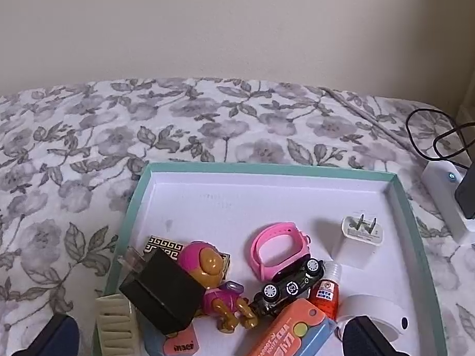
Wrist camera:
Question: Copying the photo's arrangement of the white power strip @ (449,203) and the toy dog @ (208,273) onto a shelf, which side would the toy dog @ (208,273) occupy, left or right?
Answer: left

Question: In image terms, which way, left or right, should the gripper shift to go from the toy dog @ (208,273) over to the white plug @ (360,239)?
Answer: right

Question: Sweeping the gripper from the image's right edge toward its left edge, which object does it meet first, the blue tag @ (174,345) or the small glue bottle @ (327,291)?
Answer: the small glue bottle

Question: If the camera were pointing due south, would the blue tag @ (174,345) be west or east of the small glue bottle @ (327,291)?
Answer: east

